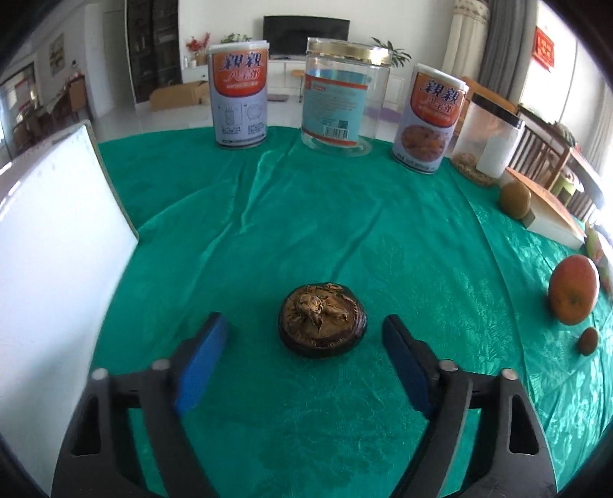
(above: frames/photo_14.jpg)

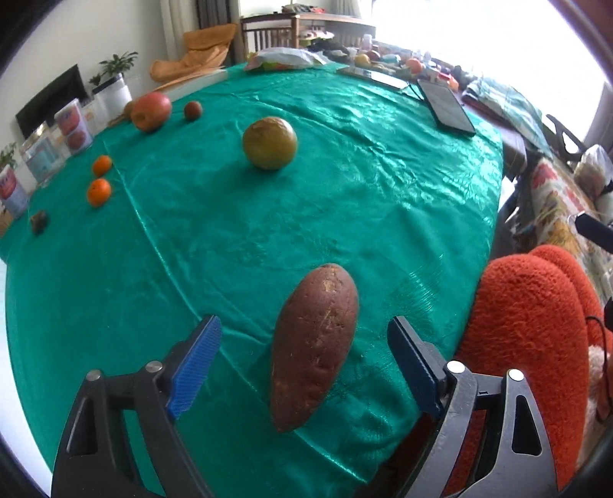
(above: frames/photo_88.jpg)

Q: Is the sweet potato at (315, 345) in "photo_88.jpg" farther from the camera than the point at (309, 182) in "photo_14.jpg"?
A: no
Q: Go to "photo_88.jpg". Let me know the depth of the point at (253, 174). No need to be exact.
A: 210 millimeters
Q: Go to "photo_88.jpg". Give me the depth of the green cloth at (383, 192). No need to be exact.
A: 197 millimeters
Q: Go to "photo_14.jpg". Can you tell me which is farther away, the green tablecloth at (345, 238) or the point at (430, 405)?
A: the green tablecloth at (345, 238)
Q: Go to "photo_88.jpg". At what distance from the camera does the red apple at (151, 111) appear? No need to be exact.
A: 251 millimeters
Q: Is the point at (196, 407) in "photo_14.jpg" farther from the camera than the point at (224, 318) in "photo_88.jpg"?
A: no
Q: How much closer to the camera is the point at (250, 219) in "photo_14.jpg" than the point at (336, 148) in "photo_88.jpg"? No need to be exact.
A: 66 millimeters
